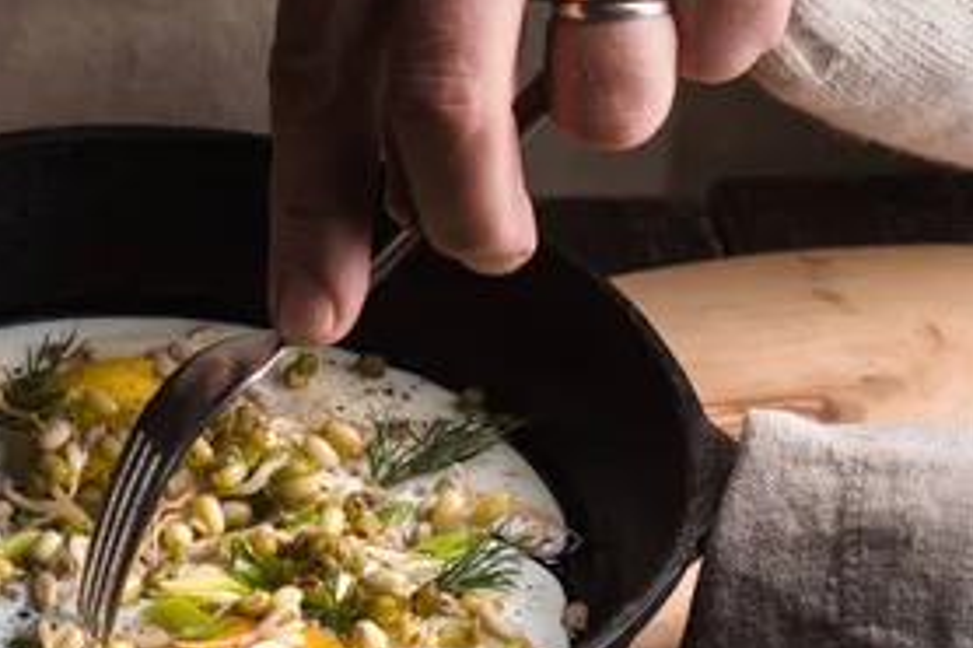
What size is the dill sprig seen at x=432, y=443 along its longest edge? It comes to about 0.032 meters.
